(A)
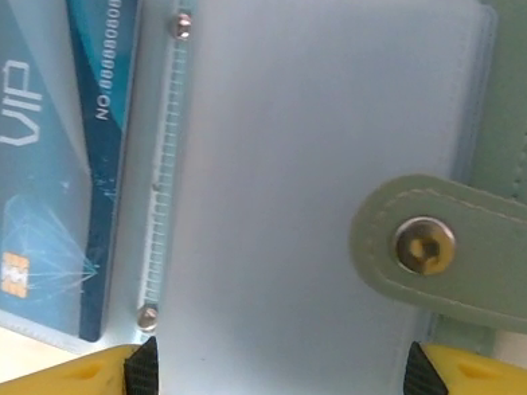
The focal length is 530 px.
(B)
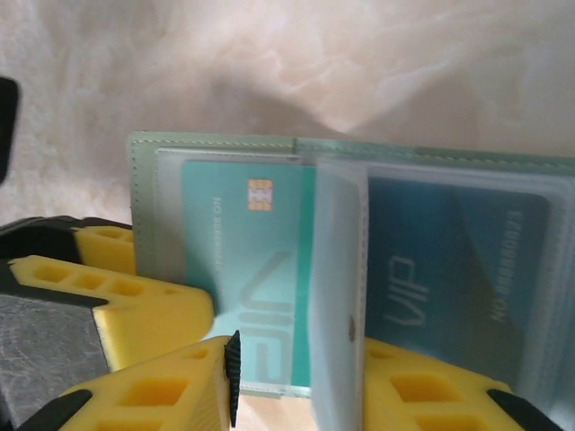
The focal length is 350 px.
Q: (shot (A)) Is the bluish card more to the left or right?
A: Left.
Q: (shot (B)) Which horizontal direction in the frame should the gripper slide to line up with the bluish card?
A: Right.
